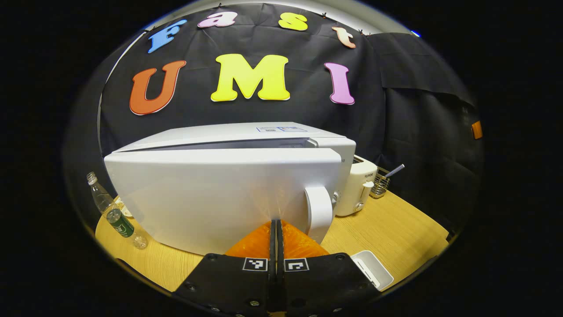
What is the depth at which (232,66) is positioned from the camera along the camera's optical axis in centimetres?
46.1

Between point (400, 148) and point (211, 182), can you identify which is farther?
point (400, 148)

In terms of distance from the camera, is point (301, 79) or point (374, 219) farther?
point (301, 79)

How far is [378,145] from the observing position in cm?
74.4

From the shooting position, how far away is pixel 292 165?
0.119 metres

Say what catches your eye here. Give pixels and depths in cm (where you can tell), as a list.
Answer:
- white microwave (246, 132)
- white tray (374, 273)
- handle (319, 213): 11.5 cm
- plastic bottle (114, 213)

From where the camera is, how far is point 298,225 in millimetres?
147

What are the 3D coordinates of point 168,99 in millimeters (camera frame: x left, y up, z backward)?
(470, 295, -397)

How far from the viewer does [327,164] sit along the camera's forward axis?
0.408ft

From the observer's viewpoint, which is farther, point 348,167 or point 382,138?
point 382,138

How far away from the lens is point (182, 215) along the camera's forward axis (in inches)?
4.85

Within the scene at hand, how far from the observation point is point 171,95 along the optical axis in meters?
0.398

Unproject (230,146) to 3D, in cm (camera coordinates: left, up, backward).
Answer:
(5.5, 1.9, -15.1)

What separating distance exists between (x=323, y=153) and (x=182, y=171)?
0.133 meters

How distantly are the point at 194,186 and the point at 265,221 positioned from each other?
0.274 ft

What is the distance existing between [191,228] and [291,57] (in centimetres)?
80.6

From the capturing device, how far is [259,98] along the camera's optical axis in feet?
1.796
